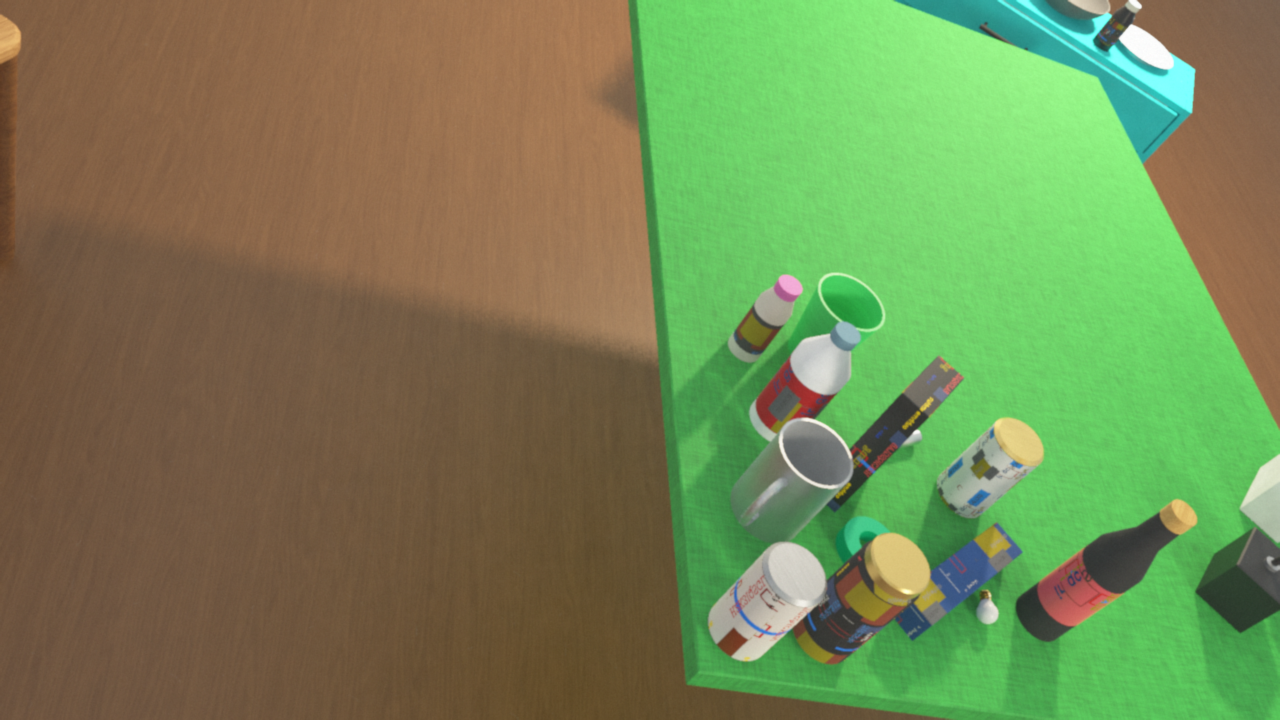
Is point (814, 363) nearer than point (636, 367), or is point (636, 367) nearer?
point (814, 363)

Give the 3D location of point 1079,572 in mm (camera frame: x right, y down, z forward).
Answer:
(466, 225, 1207)

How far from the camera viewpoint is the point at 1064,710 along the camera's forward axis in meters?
1.221

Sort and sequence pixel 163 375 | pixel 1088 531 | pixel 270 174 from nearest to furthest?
1. pixel 1088 531
2. pixel 163 375
3. pixel 270 174

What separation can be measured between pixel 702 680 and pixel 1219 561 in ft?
2.528

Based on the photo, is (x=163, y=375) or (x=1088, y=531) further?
(x=163, y=375)

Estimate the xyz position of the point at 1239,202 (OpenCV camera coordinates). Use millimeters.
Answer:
(2135, -561, 4055)

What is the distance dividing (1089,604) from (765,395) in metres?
0.409

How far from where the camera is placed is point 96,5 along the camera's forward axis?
2.368 metres

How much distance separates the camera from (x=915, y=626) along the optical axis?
46.72 inches

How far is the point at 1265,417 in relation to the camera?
5.785ft

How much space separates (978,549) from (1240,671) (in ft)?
1.309

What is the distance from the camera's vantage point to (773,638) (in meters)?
1.059

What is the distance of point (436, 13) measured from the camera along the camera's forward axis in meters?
2.829

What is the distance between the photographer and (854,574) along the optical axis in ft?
3.458

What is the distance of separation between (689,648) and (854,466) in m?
0.275

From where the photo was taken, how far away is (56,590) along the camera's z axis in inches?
63.25
